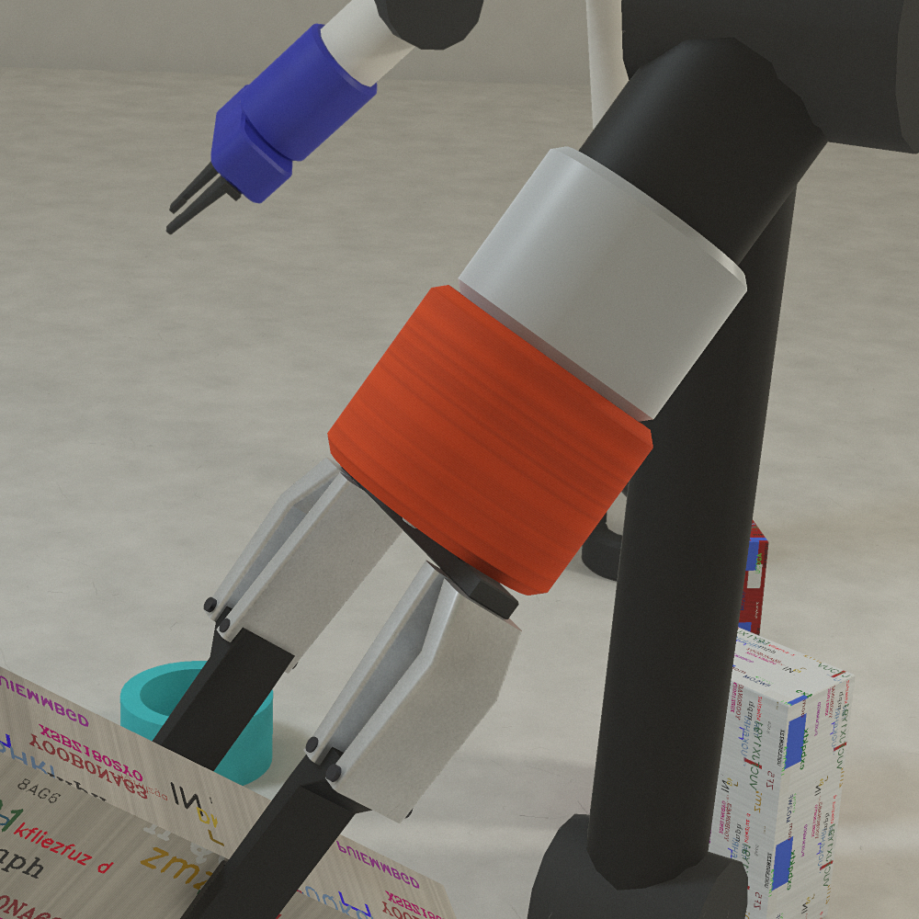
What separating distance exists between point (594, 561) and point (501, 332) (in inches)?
47.33

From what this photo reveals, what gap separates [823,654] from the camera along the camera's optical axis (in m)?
1.626

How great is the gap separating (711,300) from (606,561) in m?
1.180

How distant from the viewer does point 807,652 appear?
1.630 meters

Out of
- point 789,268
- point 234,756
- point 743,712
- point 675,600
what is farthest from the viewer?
point 789,268

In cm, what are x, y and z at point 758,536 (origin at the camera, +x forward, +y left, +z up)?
(130.2, -18.5, -4.7)

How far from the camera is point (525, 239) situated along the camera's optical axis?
56.8 cm

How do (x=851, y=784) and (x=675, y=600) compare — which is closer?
(x=675, y=600)

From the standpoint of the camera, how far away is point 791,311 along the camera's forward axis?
2.559m

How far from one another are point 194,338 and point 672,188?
182.0 cm

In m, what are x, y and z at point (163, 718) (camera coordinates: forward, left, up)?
(1.376, 0.193, -0.169)

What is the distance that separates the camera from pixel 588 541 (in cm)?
175.5

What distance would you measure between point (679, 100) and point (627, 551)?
0.372 m

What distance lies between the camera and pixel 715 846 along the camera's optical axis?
4.066 ft

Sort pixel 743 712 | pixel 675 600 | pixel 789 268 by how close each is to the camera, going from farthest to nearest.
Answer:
pixel 789 268 > pixel 743 712 > pixel 675 600

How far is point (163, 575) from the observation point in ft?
5.635

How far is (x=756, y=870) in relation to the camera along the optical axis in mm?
1220

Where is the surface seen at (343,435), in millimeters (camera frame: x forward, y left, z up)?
(578, 32, 7)

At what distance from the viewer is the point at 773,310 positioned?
876mm

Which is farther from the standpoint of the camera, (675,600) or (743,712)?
(743,712)

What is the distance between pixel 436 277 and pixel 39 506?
0.901 m

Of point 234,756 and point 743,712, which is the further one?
point 234,756

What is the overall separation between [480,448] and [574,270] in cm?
5.3
